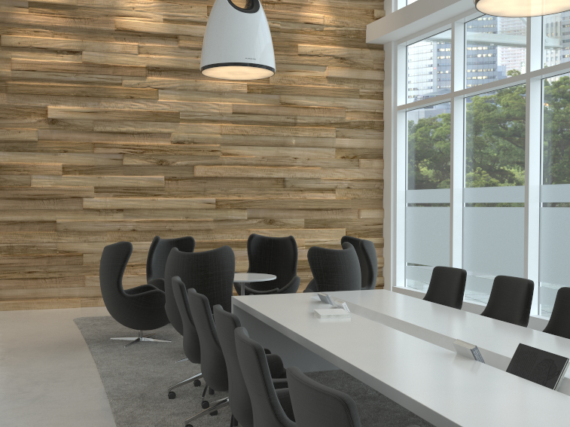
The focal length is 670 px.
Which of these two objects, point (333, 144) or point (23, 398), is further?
point (333, 144)

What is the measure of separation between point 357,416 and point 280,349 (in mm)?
4055

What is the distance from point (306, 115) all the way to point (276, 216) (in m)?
1.74

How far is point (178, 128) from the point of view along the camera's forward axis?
10514mm

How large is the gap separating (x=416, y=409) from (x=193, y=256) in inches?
154

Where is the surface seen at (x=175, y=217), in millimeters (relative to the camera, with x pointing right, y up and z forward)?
(-1715, -61, 10533)

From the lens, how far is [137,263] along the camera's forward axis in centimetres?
1039

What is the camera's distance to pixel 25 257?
390 inches

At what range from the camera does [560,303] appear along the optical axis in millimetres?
4653

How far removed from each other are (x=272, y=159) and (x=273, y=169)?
18 cm

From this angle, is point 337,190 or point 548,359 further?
point 337,190

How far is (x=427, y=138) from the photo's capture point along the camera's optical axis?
10.7m

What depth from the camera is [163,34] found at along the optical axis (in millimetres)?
10421

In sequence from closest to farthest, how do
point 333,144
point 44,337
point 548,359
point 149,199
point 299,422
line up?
1. point 299,422
2. point 548,359
3. point 44,337
4. point 149,199
5. point 333,144

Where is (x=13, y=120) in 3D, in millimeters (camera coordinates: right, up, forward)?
(-3977, 1353, 9887)

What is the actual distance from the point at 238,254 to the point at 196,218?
2.93ft

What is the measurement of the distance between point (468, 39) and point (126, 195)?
5615mm

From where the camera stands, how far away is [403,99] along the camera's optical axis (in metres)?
11.2

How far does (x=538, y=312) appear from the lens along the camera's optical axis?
836 centimetres

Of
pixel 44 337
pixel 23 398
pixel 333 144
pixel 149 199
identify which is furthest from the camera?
pixel 333 144

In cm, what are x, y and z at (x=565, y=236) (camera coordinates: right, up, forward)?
(336, -27, 793)

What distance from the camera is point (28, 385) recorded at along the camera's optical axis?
5.77 meters

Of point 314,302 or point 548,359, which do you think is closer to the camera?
point 548,359
